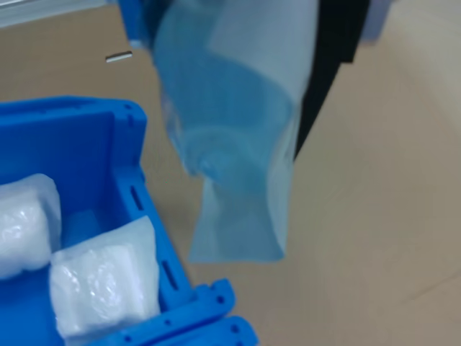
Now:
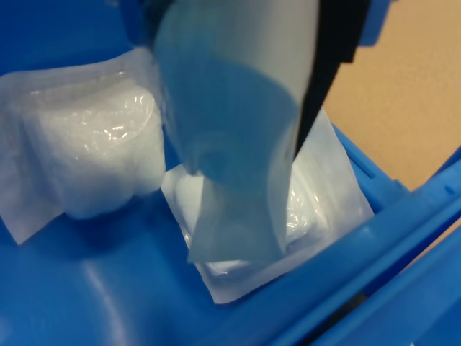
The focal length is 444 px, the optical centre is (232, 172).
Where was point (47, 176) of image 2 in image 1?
out of view
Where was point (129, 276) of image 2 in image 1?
[11, 318]
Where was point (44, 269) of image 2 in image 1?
out of view
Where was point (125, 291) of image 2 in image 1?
[5, 328]
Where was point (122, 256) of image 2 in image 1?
[11, 303]
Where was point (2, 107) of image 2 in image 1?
out of view
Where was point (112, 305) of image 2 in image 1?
out of view
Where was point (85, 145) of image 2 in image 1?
out of view
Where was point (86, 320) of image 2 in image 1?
out of view
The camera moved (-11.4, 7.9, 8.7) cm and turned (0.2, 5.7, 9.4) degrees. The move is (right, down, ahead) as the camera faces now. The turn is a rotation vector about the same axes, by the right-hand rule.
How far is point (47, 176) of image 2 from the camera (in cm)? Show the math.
Same point in image 1: out of view, so can't triangulate
Depth ≈ 18.3 cm
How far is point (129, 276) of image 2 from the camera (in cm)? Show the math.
Same point in image 1: (11, 318)
Lens distortion: small
Corrected for the turn = (11, 318) rotated by (-0.2, -5.7, -9.4) degrees = (-18, 368)
Shift in x = -18 - 129 = -147 px
Pixels from centre = -18 - 232 = -250 px
Depth = (focal length * move right - pixels from centre * move ahead) / shift = (444 * (-11.4) - (-250) * 8.7) / (-147) = (-5061.6 - (-2175)) / (-147) = -2886.6 / (-147) = 19.6 cm
